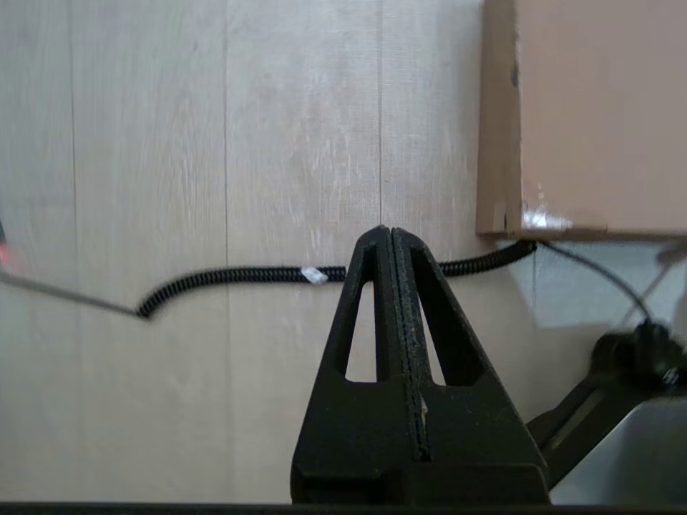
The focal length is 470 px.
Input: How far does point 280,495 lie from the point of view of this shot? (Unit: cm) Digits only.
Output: 63.5
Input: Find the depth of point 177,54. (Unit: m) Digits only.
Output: 0.638
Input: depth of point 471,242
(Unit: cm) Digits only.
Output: 63.9
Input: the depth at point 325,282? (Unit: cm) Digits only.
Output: 63.7
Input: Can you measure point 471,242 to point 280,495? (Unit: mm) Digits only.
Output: 435
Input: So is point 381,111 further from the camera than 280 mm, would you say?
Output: Yes.
